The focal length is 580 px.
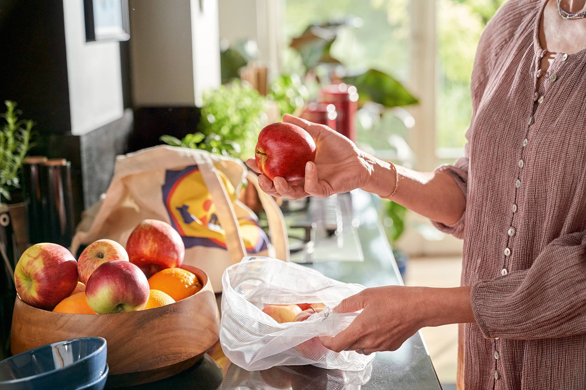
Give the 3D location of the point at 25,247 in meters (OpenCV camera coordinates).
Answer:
(-0.56, 0.11, 1.21)

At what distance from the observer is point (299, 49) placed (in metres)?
3.09

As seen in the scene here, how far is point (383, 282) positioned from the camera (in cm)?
128

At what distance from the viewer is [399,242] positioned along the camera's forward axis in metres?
4.26

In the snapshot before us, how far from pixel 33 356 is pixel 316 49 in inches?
102

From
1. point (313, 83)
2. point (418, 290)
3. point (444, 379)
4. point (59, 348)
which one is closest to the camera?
point (59, 348)

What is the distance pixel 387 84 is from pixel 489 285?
8.13 feet

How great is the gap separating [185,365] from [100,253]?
215mm

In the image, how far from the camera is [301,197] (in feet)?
3.32

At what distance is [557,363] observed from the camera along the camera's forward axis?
862mm

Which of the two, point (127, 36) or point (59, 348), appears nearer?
point (59, 348)

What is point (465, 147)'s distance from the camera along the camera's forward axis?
114cm

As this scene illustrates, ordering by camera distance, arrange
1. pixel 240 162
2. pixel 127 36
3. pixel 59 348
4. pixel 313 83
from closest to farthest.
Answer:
pixel 59 348, pixel 240 162, pixel 127 36, pixel 313 83

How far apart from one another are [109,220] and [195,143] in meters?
0.66

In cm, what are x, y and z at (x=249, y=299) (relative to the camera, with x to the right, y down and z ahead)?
(-7, 18, 98)

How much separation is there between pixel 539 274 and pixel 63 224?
944mm

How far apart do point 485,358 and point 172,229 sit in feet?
1.89

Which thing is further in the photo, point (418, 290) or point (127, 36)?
point (127, 36)

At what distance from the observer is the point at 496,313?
32.1 inches

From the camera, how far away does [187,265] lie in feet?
3.52

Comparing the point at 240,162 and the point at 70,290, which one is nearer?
the point at 70,290

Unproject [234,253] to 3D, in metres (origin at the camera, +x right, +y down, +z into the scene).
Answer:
(-0.11, 0.11, 1.12)

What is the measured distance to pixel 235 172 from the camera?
4.19 feet
